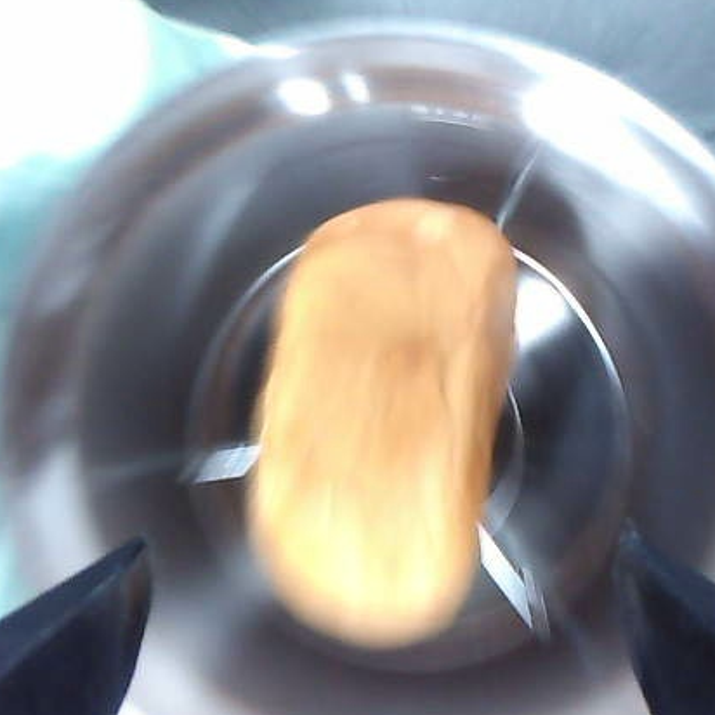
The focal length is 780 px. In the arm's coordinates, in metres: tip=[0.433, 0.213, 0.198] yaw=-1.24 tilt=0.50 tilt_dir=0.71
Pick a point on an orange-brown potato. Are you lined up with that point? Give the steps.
Orange-brown potato: at (386, 415)
Spot straight below the gripper: (415, 543)
Gap right in the image: about -0.005 m
Gap up in the image: about 0.024 m
Image right, in the arm's axes = (cos(yaw), sin(yaw)) = (cos(-1.24), sin(-1.24)) = (0.325, -0.946)
Image up, in the arm's axes = (-sin(yaw), cos(yaw)) = (0.946, 0.325)
Move = gap right * image right + gap up * image up = -0.005 * (0.325, -0.946) + 0.024 * (0.946, 0.325) = (0.021, 0.013) m
New position = tip + move = (0.433, 0.213) + (0.021, 0.013) = (0.454, 0.226) m
Distance to move = sqrt(0.021^2 + 0.013^2) = 0.025 m
Lined up (within 0.02 m)? 0.025 >= 0.02, so no
